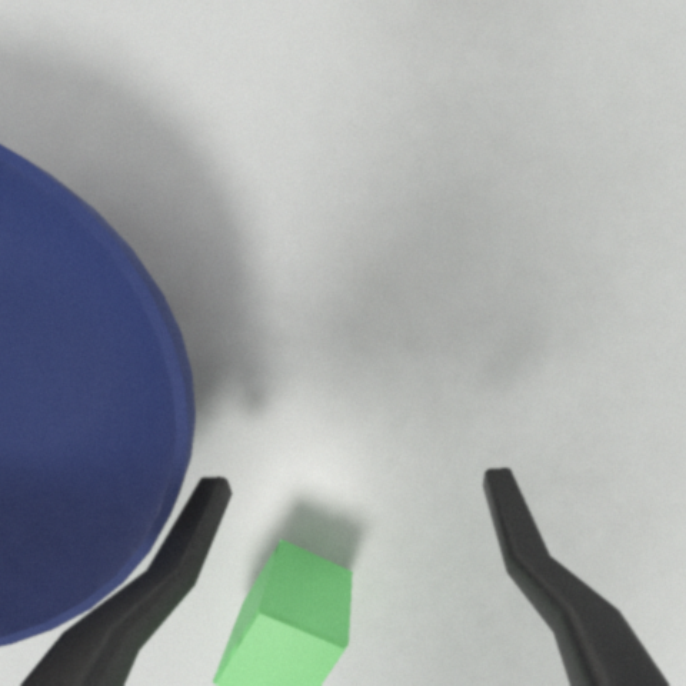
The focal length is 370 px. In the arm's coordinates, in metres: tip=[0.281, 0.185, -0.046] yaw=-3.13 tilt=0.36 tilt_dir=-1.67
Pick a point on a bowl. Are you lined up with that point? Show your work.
Bowl: at (45, 400)
Spot straight below the gripper: (360, 442)
Gap right in the image ≈ -0.109 m
Gap up in the image ≈ 0.023 m
Image right, in the arm's axes = (cos(yaw), sin(yaw)) = (cos(-3.13), sin(-3.13)) = (-1.000, -0.012)
Image up, in the arm's axes = (-sin(yaw), cos(yaw)) = (0.012, -1.000)
Move = gap right * image right + gap up * image up = -0.109 * (-1.000, -0.012) + 0.023 * (0.012, -1.000) = (0.109, -0.022) m
New position = tip + move = (0.281, 0.185) + (0.109, -0.022) = (0.390, 0.163) m
Length of the move = sqrt(0.109^2 + (-0.022)^2) = 0.111 m
Lined up (within 0.02 m)? 0.111 >= 0.02, so no
